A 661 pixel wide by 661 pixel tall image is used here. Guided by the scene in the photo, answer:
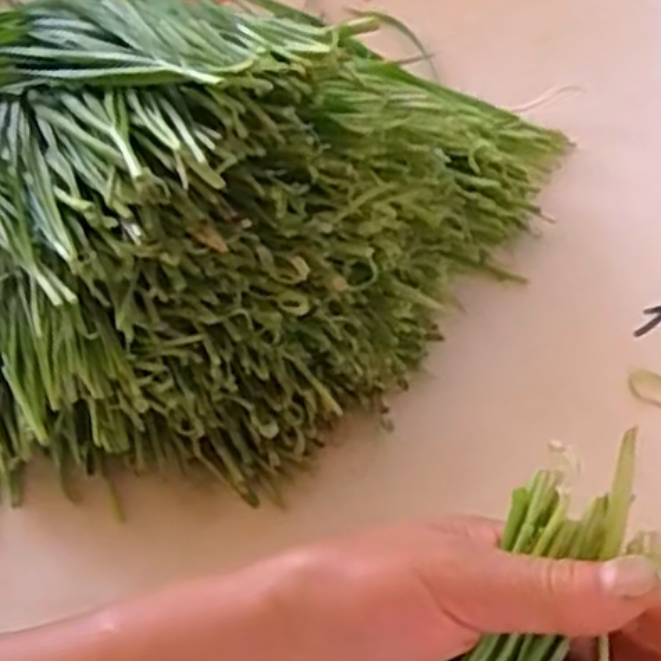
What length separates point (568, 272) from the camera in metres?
0.489

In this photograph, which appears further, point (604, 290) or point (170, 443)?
point (604, 290)

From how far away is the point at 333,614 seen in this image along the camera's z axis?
0.264 m

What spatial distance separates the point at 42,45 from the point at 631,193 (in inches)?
12.06

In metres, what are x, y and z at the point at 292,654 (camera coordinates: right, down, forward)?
(-0.011, 0.090, 0.267)

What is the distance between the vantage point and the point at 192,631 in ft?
0.907

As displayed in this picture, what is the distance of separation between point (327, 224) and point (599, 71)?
0.286 metres

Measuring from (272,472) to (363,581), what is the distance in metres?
0.153

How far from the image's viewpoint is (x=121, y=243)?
0.365 m

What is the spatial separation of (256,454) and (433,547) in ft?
0.510

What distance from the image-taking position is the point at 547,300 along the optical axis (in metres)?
0.476

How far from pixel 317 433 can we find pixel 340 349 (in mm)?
37

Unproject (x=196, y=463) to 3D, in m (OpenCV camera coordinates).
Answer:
(-0.058, 0.058, 0.424)

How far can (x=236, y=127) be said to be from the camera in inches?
14.51

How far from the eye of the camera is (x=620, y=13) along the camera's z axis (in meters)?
0.636

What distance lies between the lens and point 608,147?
0.556m

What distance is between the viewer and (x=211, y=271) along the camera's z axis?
390 mm

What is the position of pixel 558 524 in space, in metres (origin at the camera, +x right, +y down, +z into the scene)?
(0.067, 0.057, 0.281)

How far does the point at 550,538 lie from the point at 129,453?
0.678ft

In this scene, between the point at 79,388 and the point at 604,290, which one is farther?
the point at 604,290
